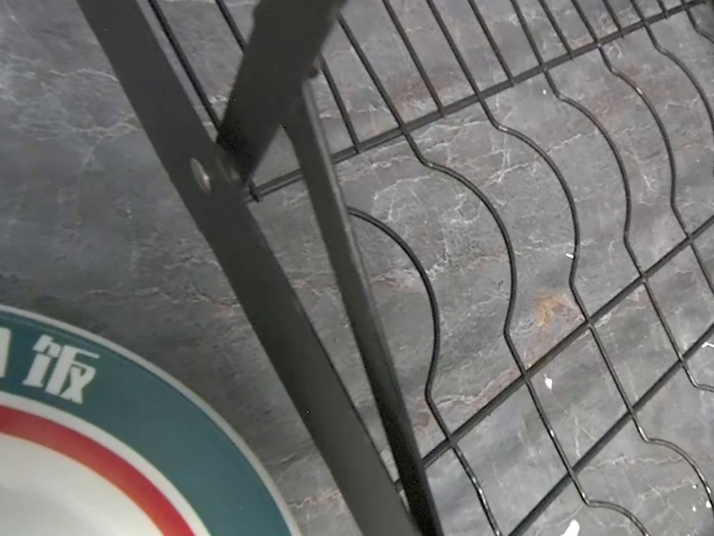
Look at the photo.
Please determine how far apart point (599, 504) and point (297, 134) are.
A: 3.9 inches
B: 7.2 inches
B
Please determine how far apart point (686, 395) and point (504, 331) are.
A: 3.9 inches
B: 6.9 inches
A
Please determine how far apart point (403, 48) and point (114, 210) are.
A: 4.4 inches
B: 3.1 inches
A
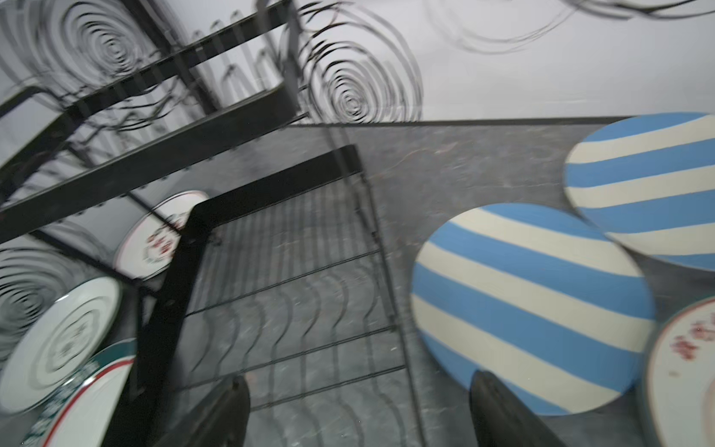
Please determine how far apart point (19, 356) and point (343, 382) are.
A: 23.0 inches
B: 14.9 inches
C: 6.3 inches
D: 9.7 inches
A
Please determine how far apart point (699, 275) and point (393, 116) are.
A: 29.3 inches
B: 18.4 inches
B
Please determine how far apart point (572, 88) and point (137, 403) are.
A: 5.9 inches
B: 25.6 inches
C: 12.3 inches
B
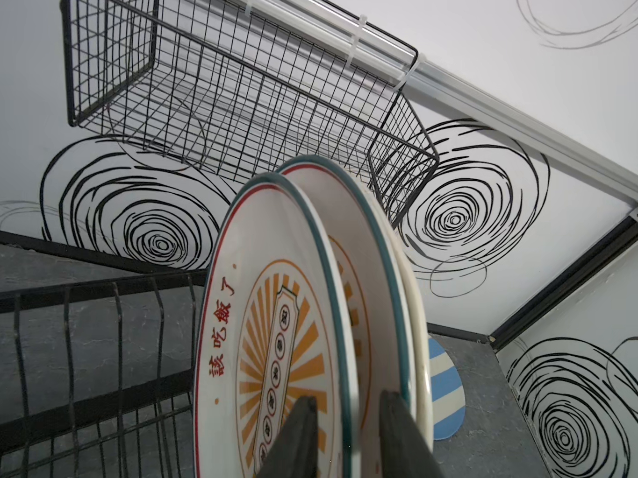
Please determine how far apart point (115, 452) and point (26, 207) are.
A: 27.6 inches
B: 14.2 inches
B
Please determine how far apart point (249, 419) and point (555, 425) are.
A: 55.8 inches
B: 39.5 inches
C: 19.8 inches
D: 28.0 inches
D
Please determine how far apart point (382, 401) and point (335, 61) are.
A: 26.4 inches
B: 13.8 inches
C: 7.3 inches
B
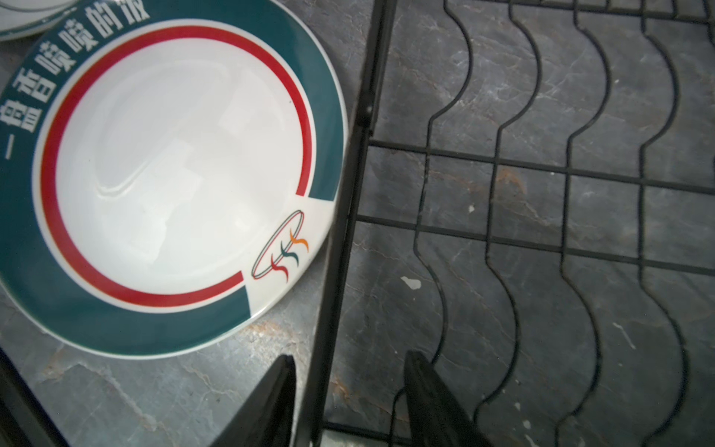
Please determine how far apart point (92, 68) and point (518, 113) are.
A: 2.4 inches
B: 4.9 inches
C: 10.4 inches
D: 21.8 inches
C
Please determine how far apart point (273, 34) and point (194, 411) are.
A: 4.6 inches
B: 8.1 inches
B
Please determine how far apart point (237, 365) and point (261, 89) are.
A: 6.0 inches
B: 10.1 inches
A
